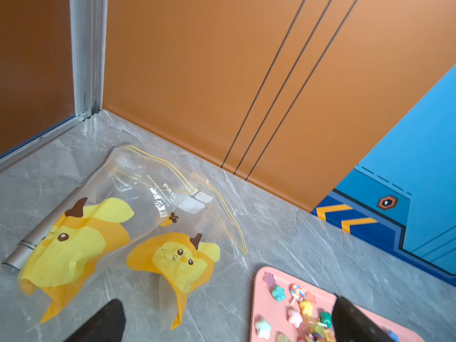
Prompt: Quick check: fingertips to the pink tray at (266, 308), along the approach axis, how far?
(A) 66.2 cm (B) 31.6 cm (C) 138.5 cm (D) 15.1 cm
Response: (D) 15.1 cm

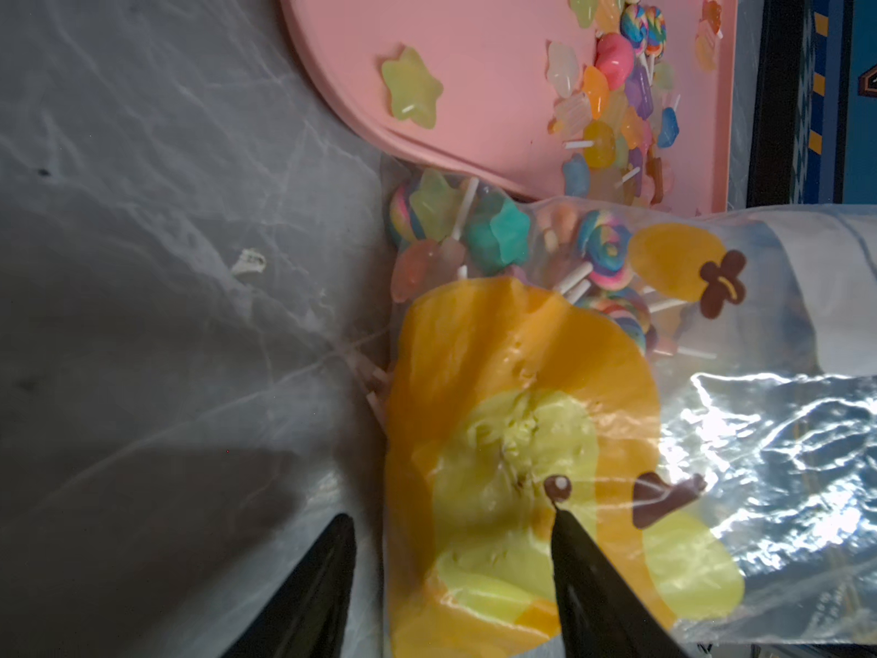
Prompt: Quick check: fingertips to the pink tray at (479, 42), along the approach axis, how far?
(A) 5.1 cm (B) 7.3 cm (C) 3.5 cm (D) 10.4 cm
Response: (D) 10.4 cm

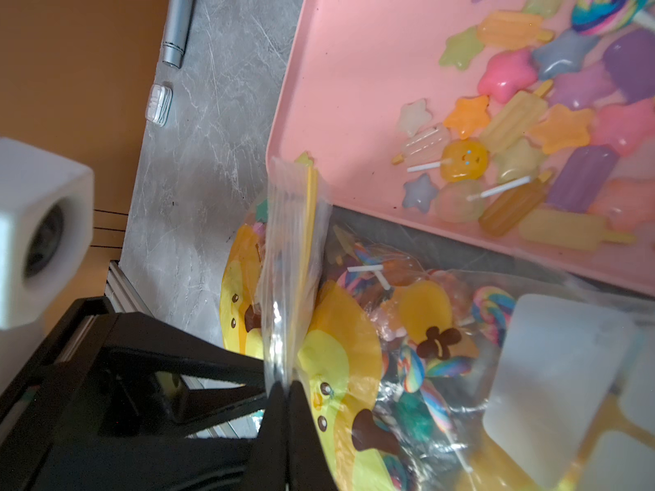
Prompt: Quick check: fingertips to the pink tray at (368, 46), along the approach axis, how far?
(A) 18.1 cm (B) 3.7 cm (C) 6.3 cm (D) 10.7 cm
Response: (A) 18.1 cm

